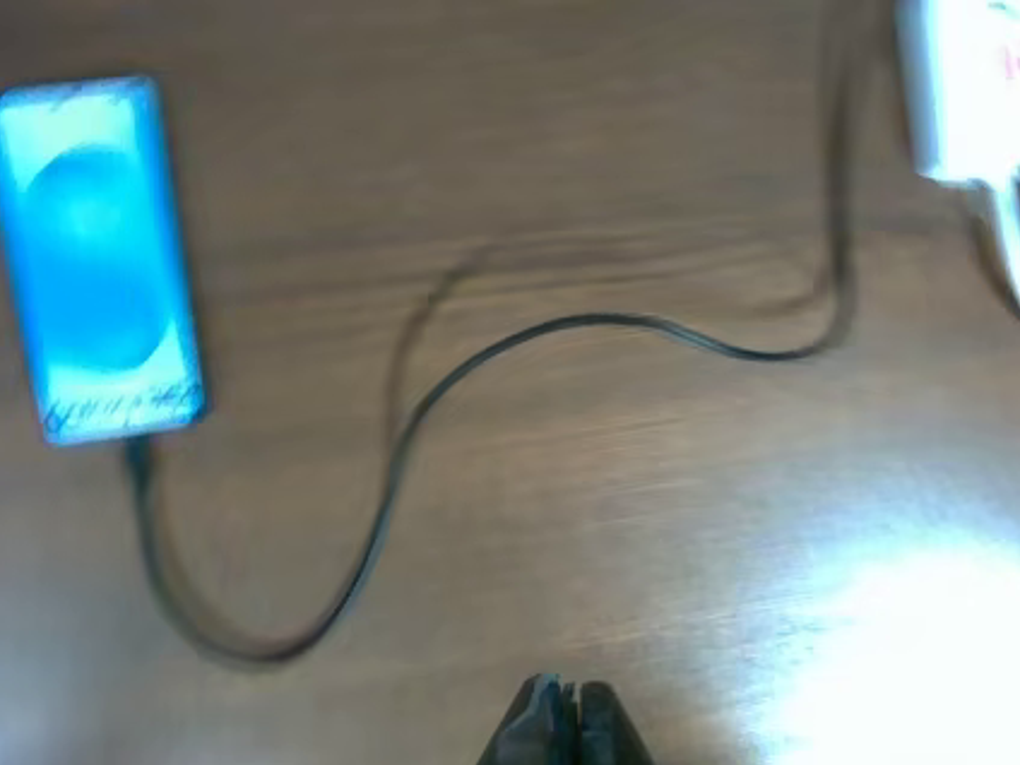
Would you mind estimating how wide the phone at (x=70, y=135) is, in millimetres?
roughly 80 mm
